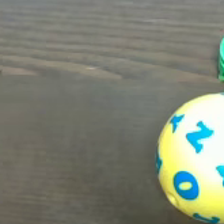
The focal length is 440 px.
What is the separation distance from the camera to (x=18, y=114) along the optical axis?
0.981 ft

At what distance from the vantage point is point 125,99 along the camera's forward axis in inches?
11.91

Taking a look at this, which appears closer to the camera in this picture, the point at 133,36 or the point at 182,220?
the point at 182,220

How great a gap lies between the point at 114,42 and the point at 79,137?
9.6cm

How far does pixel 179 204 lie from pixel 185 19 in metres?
0.191

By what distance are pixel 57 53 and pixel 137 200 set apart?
14.2 centimetres

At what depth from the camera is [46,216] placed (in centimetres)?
24.6

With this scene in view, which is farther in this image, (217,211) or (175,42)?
(175,42)

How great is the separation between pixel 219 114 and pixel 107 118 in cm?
10.2

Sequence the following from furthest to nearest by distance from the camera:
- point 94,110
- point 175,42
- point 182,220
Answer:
point 175,42
point 94,110
point 182,220

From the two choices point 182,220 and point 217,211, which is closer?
point 217,211

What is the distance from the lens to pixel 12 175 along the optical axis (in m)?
0.266

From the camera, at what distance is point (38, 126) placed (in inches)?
11.43

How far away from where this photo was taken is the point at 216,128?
19.9cm

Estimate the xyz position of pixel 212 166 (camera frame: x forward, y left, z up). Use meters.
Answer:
(0.194, -0.045, -0.024)

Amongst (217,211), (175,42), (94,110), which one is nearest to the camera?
(217,211)

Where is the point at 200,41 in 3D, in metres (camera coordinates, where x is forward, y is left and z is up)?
(0.339, -0.069, 0.054)

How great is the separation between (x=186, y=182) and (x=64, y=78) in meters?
0.148

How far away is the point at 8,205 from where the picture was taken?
0.827 ft

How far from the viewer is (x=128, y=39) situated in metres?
0.344

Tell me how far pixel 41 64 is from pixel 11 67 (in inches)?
0.87

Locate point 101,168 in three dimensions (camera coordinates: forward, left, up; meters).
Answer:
(0.265, 0.006, -0.034)

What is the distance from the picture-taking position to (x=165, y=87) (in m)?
0.307
